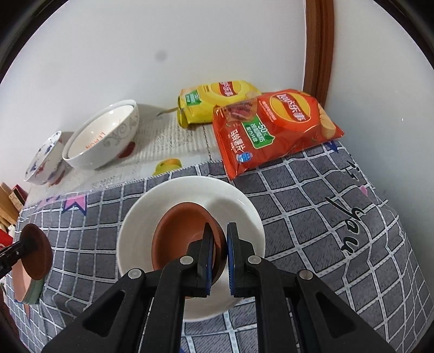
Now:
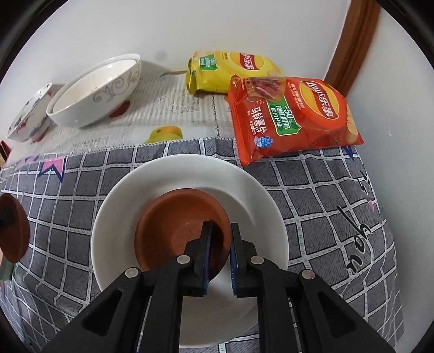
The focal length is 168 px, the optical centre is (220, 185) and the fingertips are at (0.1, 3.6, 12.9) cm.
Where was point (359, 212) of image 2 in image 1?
[349, 198]
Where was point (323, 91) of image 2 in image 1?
[292, 99]
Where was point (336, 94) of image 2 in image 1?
[307, 98]
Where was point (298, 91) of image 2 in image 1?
[269, 106]
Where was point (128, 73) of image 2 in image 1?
[129, 119]
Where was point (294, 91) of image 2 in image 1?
[265, 107]
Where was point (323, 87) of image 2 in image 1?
[293, 95]
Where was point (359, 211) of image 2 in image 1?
[349, 197]
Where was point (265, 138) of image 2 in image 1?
[245, 153]
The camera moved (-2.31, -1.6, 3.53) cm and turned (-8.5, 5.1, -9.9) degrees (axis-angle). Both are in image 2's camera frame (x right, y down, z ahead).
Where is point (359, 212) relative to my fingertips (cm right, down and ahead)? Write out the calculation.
Match in image 1: (349, 198)
Lens distortion: too large to triangulate
Depth by eye: about 15.1 cm
Right of the camera: about 17.2 cm
Down from the camera: about 3.4 cm
From the fingertips = (right, down, depth) - fingertips = (17.2, 3.4, 15.1) - (0.1, 3.6, 12.9) = (17.1, -0.2, 2.2) cm
Between the fingers? no
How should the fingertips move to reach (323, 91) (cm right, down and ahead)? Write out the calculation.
Match in image 1: (292, 99)
Lens distortion: too large to triangulate
Depth by eye: about 16.6 cm
Right of the camera: about 13.7 cm
Down from the camera: about -12.5 cm
From the fingertips = (right, down, depth) - fingertips = (13.7, -12.5, 16.6) - (0.1, 3.6, 12.9) = (13.6, -16.1, 3.7) cm
Between the fingers? no
